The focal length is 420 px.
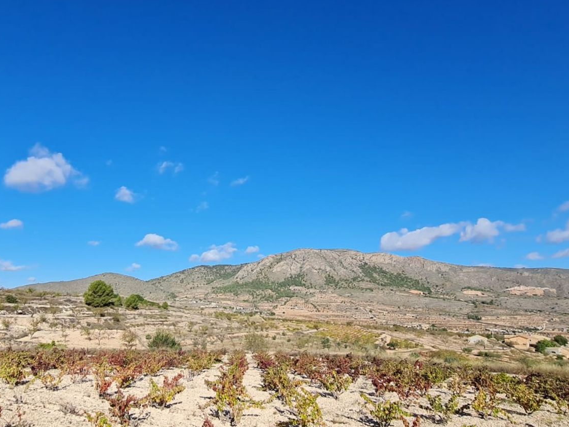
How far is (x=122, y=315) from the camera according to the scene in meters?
40.5

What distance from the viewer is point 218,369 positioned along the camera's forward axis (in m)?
18.3

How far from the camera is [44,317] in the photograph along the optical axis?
33764 millimetres

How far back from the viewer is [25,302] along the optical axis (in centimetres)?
4258

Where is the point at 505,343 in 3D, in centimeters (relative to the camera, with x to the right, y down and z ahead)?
(1812, 1089, 3729)

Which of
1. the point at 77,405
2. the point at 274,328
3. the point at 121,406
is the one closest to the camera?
the point at 121,406

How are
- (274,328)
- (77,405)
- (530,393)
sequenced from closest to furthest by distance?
1. (77,405)
2. (530,393)
3. (274,328)

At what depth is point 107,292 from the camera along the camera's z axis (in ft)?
157

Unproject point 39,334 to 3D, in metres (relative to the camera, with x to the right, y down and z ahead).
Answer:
(-16.37, 8.11, 26.84)

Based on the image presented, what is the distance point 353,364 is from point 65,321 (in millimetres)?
24485

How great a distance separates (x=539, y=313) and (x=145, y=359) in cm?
8373

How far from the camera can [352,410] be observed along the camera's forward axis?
42.3 ft

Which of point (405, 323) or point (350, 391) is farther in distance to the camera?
point (405, 323)

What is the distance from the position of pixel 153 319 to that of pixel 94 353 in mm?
21367

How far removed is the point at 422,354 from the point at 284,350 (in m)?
8.71

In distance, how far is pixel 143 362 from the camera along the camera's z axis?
54.7ft

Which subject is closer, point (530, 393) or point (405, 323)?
point (530, 393)

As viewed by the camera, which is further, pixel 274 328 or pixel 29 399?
pixel 274 328

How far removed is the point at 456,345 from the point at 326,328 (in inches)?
454

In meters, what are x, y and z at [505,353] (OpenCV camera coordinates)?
(15.26, 9.88, 31.43)

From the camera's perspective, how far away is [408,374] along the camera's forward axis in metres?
16.6

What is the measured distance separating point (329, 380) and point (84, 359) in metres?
10.0

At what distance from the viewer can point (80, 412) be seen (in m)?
10.6
